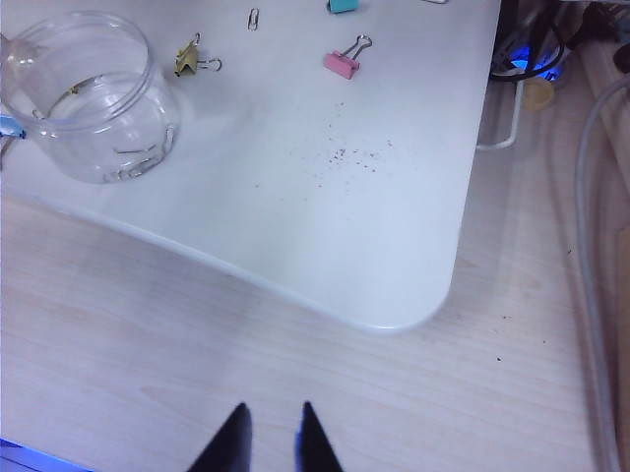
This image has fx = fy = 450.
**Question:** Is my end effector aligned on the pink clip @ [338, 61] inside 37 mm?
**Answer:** yep

